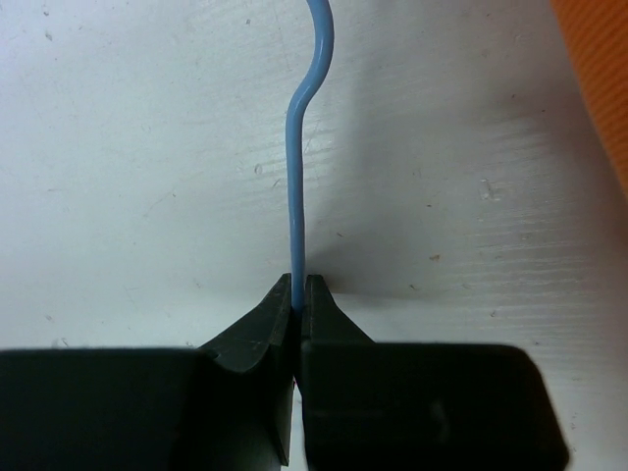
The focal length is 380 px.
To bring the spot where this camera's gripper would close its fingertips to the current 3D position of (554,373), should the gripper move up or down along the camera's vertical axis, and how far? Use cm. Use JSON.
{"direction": "down", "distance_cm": 3.4}

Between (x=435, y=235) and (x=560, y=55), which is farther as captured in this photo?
(x=435, y=235)

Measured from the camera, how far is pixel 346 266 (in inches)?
5.45

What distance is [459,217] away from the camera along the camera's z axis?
0.117 meters

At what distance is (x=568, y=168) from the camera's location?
0.101m

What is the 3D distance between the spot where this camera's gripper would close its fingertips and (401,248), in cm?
4.3

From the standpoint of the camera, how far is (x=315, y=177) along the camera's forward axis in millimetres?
121

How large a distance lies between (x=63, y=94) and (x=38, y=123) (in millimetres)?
19

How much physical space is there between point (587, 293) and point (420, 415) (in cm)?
11.9

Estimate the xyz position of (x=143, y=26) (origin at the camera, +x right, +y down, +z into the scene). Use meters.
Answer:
(-0.049, -0.061, 0.108)

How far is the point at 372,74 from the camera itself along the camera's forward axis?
3.94 inches

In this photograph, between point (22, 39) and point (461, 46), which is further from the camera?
point (22, 39)

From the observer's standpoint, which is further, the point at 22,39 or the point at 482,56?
the point at 22,39

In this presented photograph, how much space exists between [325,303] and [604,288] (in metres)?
0.088

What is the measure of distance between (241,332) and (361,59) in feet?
0.245

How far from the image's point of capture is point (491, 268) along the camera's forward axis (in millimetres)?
124

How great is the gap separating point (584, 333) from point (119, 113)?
0.568 feet

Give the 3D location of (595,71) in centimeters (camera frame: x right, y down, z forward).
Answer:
(5.7, -3.5, 7.7)

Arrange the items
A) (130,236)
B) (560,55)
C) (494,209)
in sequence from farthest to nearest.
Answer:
(130,236) → (494,209) → (560,55)

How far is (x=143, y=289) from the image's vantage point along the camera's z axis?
17.6 cm

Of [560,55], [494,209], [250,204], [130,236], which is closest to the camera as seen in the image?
[560,55]

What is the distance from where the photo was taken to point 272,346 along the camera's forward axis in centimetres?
7.9

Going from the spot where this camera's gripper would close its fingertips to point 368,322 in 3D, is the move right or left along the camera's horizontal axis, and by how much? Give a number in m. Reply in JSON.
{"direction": "right", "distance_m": 0.026}

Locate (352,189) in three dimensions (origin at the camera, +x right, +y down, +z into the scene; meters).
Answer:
(0.011, -0.016, 0.121)

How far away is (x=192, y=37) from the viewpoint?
106 millimetres

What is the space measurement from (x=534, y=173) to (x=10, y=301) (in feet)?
0.859

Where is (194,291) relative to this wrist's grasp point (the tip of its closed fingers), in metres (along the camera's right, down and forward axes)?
(-0.048, 0.006, 0.018)
